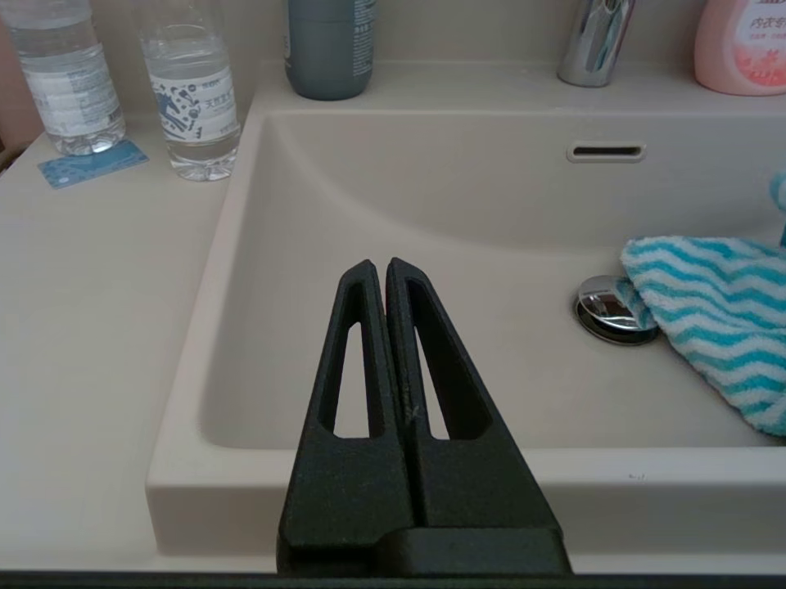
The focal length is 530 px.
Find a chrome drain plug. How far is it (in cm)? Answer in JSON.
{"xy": [598, 298], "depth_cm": 41.5}
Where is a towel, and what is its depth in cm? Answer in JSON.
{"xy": [734, 328], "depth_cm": 36.3}
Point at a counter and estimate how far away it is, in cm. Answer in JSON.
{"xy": [14, 328], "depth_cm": 32.1}
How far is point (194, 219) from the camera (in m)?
0.40
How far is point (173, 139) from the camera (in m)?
0.42
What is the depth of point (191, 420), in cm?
20.1
